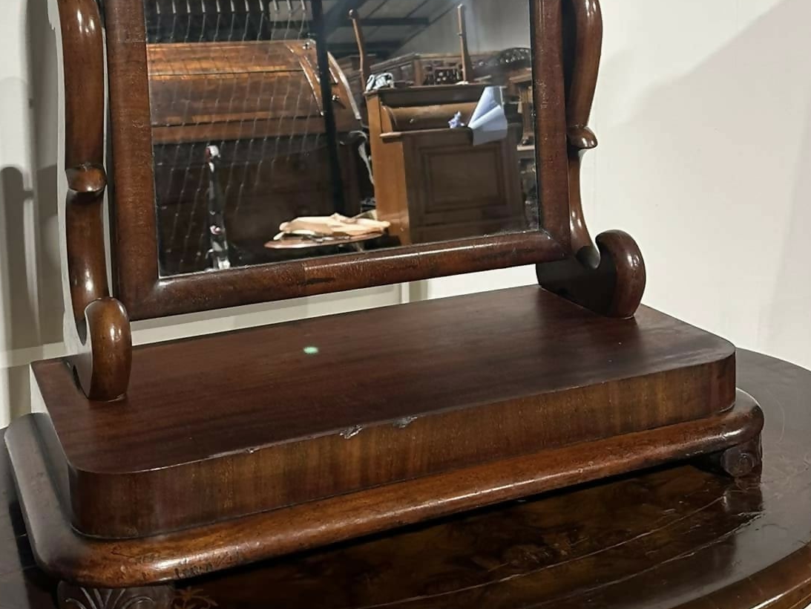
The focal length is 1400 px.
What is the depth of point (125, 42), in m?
1.135
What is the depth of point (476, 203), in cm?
126.6
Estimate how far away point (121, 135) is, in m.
1.132
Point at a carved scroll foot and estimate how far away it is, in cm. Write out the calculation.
Position in the image: (115, 606)
Opposite edges: (57, 604), (168, 606)
Span in the image = √((168 - 57)² + (606 - 604)²) = 111 px
Real span ≈ 7.2 cm
Distance = focal length × real span / span in the image = 1400 × 7.2 / 111 = 90.8 cm
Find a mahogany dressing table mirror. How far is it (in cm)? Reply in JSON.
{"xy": [326, 148], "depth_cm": 122.3}
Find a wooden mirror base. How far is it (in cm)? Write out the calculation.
Position in the image: (352, 434)
Opposite edges: (24, 494), (729, 361)
Span in the image = √((729 - 24)² + (494 - 361)²) = 717 px
Real span ≈ 52.8 cm
Distance = focal length × real span / span in the image = 1400 × 52.8 / 717 = 103.1 cm
